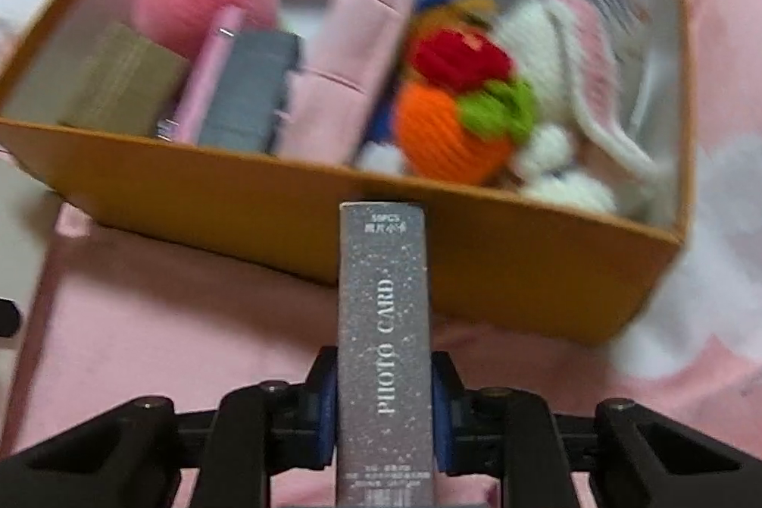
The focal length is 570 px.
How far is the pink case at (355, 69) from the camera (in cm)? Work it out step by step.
Physical size ~ 3.8 cm
Edge pixels: (304, 50), (386, 82)
Size in the image = sqrt((386 - 304)**2 + (82 - 50)**2) = 88 px
Distance from the camera = focal length * physical size / size in the image = 570 * 3.8 / 88 = 24.6 cm
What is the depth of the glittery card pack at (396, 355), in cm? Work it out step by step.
Physical size ~ 2.0 cm
Edge pixels: (338, 355), (431, 355)
Size in the image = 431 - 338 = 93 px
Distance from the camera = focal length * physical size / size in the image = 570 * 2.0 / 93 = 12.3 cm
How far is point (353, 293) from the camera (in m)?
0.131
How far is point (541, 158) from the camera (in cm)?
20.2
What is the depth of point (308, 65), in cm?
22.8
